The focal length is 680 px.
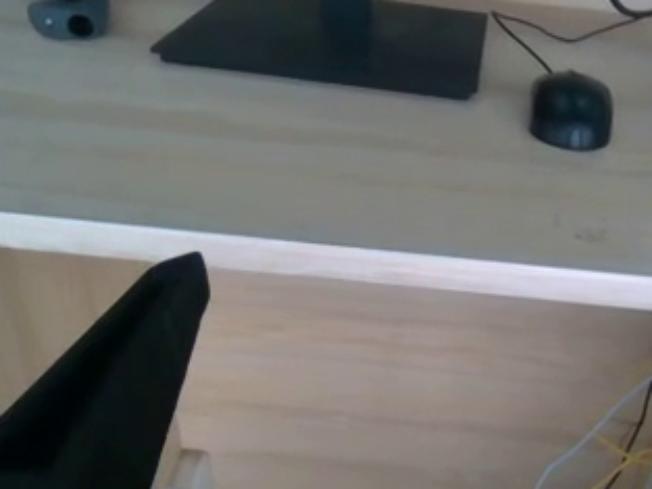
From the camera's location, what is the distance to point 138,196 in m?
0.334

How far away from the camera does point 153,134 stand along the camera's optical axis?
14.90 inches

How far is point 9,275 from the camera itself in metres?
0.589

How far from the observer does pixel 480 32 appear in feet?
1.774

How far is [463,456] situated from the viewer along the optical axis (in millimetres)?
983

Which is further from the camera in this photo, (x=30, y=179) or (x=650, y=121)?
(x=650, y=121)

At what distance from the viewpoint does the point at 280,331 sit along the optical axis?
35.76 inches

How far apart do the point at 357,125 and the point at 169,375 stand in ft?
0.958

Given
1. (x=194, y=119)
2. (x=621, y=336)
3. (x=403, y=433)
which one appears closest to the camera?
(x=194, y=119)

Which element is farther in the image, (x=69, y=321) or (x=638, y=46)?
(x=69, y=321)

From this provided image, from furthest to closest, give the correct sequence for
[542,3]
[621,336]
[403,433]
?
[403,433] → [621,336] → [542,3]

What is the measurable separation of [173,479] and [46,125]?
771 millimetres

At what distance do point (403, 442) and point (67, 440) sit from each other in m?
0.952

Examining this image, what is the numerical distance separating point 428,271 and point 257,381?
0.708 metres

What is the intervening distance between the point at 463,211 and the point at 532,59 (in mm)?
239

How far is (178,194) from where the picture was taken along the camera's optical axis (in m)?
0.334

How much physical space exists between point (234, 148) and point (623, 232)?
20.2cm

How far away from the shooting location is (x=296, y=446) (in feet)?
3.393

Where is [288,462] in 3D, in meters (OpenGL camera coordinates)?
(-0.056, -0.347, -1.059)

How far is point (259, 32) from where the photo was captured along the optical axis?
1.672ft

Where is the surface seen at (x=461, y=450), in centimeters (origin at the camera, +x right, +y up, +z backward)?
(20.6, -31.2, -97.9)

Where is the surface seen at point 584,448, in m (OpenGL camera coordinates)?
(0.373, -0.295, -0.909)

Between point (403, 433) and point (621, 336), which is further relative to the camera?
point (403, 433)
